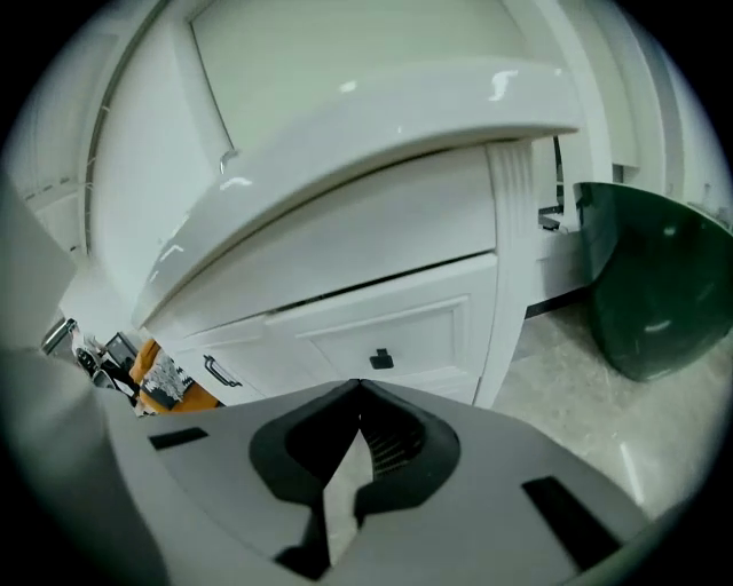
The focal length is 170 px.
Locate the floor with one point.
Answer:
(573, 402)

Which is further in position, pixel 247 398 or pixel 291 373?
pixel 247 398

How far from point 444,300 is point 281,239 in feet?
0.579

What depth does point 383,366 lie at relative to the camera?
0.241 meters

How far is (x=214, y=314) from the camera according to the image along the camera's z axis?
23.4cm

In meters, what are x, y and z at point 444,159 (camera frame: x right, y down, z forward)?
(0.061, -0.102, 0.104)

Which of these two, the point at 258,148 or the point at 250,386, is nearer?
the point at 258,148

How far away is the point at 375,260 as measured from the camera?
15.9cm

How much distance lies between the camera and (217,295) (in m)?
0.208

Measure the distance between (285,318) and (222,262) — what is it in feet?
0.349

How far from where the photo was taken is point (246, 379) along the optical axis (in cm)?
36.2

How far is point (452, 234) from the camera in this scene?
0.137 m

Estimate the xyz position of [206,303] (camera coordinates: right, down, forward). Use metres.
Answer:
(-0.253, 0.016, 0.221)

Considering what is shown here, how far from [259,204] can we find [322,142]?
5.9 centimetres

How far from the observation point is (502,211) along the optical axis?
118 millimetres

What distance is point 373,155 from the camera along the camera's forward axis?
0.269 feet

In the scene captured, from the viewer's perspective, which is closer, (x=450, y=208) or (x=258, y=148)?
(x=258, y=148)

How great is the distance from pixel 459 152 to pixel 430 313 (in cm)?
15.4

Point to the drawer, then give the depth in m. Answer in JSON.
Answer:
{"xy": [389, 326], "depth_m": 0.203}

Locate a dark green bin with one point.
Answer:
(653, 287)
